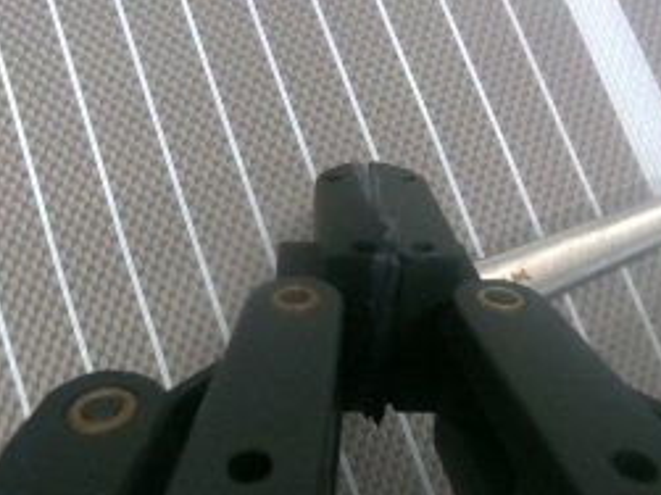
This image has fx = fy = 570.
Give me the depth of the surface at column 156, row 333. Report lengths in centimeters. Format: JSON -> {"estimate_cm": 10.3}
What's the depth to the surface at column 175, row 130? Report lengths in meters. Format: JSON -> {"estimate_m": 0.111}
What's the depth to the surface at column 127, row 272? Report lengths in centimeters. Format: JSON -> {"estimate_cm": 10.5}
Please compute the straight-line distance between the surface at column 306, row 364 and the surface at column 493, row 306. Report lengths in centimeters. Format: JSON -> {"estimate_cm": 2.7}
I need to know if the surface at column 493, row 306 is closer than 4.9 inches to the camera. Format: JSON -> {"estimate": true}
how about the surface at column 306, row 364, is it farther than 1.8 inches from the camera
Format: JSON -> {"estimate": true}
